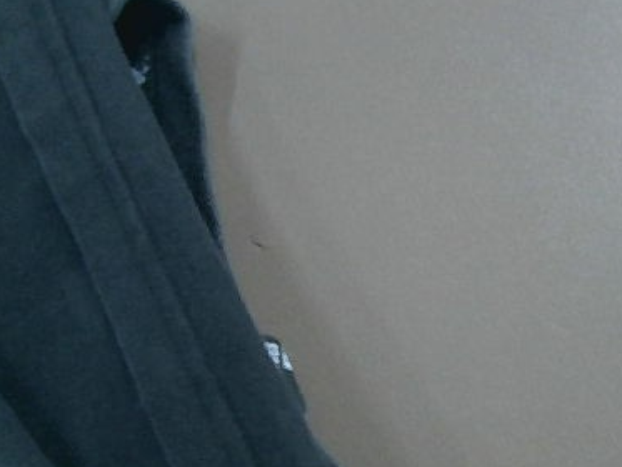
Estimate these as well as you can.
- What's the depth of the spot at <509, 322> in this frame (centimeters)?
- ~17.3 cm.
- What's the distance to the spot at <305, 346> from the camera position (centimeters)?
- ~18.6 cm.
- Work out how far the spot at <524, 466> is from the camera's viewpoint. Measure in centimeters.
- ~16.2 cm.
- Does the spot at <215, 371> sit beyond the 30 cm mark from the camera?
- No.
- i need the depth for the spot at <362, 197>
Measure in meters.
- ~0.194 m.
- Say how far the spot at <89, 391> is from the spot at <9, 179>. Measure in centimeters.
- ~6.0 cm.
